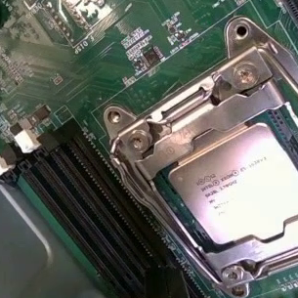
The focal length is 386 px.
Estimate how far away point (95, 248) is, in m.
0.183
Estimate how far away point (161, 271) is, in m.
0.147
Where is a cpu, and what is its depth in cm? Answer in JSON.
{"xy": [242, 185], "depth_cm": 14.4}
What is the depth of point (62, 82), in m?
0.156
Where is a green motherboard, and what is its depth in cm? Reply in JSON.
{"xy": [116, 4], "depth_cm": 13.7}
